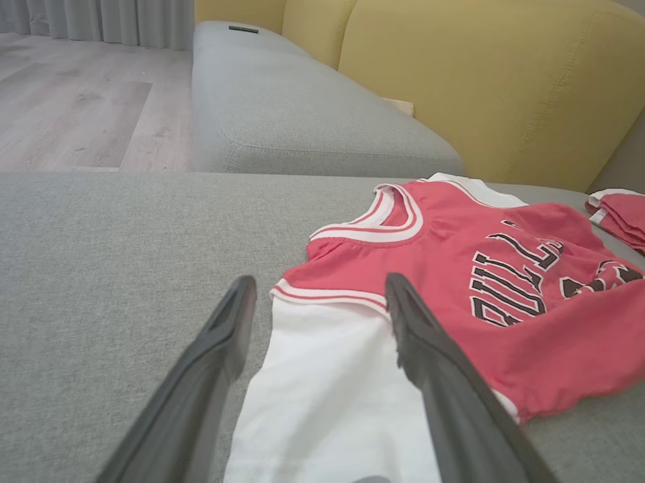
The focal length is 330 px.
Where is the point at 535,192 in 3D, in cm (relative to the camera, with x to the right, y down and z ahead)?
(34.3, -7.9, 53.0)

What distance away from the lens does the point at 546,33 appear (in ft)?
2.073

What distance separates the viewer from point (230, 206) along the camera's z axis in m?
0.305

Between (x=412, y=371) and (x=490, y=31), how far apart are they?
2.991 feet

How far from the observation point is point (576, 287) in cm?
28.3

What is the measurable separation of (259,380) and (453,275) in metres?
0.174

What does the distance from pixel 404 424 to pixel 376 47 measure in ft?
4.395

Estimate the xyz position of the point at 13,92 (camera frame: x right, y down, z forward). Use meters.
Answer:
(-1.477, -0.718, 1.504)

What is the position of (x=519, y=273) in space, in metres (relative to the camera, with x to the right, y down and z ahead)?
(0.163, 0.026, 0.270)

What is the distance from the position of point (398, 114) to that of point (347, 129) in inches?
10.23

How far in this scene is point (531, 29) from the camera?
66.0 centimetres

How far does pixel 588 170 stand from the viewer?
766 millimetres

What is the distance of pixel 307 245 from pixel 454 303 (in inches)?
4.59

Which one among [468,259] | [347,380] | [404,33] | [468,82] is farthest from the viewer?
[404,33]

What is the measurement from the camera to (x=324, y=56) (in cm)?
164.9

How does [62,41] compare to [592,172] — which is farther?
[62,41]

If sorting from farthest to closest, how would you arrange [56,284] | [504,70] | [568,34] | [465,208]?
[504,70] → [568,34] → [465,208] → [56,284]

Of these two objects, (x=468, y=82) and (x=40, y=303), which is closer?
(x=40, y=303)

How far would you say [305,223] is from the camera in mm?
298

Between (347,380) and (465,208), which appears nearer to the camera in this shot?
(347,380)

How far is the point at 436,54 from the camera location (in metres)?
0.916

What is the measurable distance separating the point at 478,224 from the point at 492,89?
1.909ft

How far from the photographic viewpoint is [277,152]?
58.0cm
